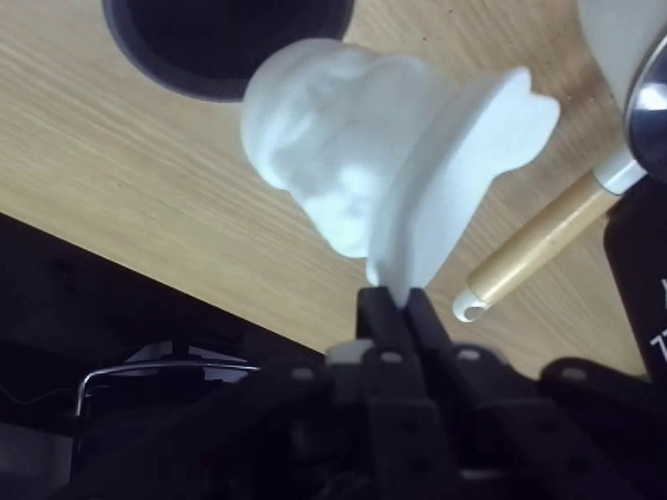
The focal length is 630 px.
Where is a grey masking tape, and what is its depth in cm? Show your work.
Pixel: (200, 86)
Edges: (106, 21), (349, 21)
Apparent size = 349 - 106 = 243 px
Physical size ≈ 8.8 cm
Distance from the camera = focal length * physical size / apparent size = 630 * 8.8 / 243 = 22.8 cm
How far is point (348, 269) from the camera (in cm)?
54.5
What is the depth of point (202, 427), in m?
0.104
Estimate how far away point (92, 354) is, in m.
2.457
